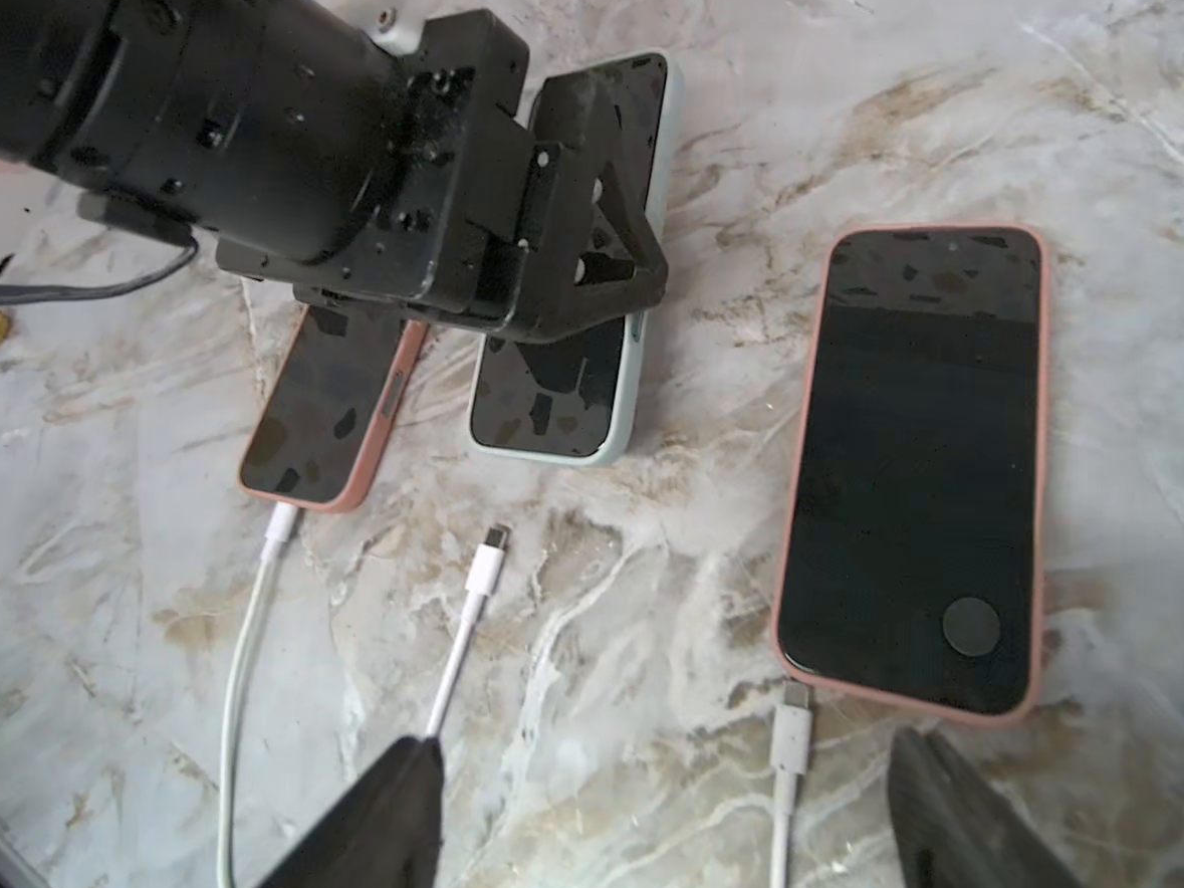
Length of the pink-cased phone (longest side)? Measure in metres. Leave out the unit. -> 0.146
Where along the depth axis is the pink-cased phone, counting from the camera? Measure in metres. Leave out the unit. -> 0.210
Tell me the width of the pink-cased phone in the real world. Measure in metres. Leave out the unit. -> 0.072
